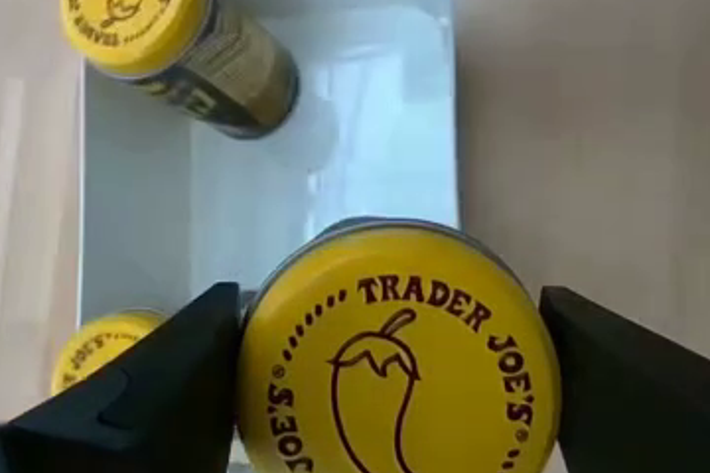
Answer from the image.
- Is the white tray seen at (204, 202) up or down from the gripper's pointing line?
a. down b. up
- a.
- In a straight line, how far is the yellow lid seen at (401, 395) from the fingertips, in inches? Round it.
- 1 in.
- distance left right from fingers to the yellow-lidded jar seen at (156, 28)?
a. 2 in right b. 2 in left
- b.
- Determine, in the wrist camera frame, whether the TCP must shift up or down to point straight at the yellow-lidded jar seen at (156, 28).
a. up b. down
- a.
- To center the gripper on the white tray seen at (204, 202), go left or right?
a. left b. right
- a.
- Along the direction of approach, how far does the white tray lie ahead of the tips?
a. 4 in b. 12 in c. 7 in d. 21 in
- c.
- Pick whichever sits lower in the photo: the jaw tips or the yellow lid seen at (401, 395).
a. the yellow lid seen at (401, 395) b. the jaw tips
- a.
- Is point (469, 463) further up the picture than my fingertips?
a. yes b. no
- b.
